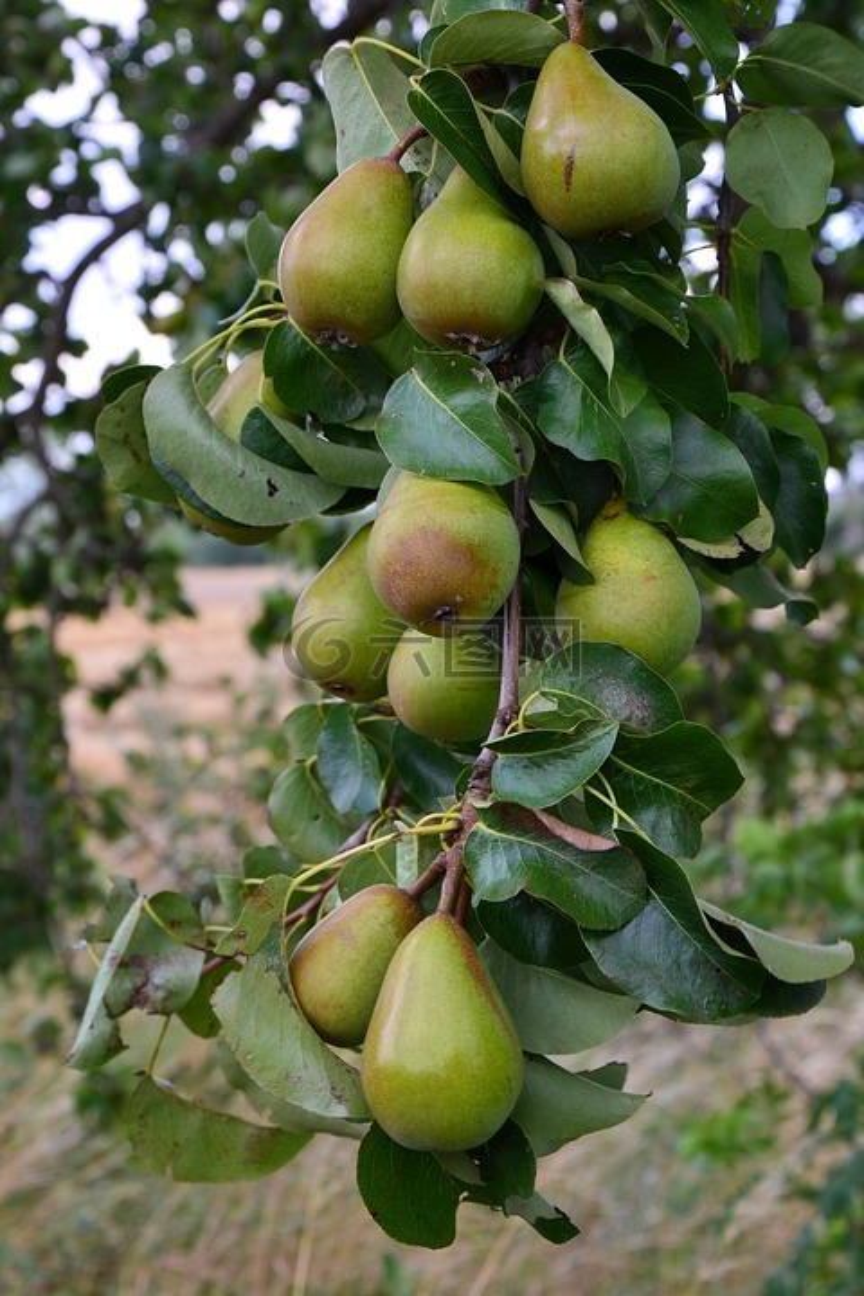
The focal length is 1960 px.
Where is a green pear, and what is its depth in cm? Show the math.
Position in the image: (440, 1044)
Edges: (436, 913), (445, 1151)
Size in pixels = sqrt((445 - 436)^2 + (1151 - 913)^2) = 238 px
Physical size: about 8.0 cm
Depth = focal length * physical size / size in pixels = 1960 * 8.0 / 238 = 65.9 cm
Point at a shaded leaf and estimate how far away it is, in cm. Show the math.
Position in the image: (202, 1140)
Edges: (126, 1120), (288, 1160)
Size in pixels = sqrt((288 - 126)^2 + (1160 - 1120)^2) = 167 px
Physical size: about 6.8 cm
Depth = focal length * physical size / size in pixels = 1960 * 6.8 / 167 = 79.8 cm
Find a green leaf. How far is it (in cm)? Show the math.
Position in the image: (224, 459)
Edges: (144, 398), (306, 517)
Size in pixels = sqrt((306 - 144)^2 + (517 - 398)^2) = 201 px
Physical size: about 8.0 cm
Depth = focal length * physical size / size in pixels = 1960 * 8.0 / 201 = 78.0 cm
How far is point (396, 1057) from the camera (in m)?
0.655
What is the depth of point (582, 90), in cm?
69.7
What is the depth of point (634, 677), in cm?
69.7
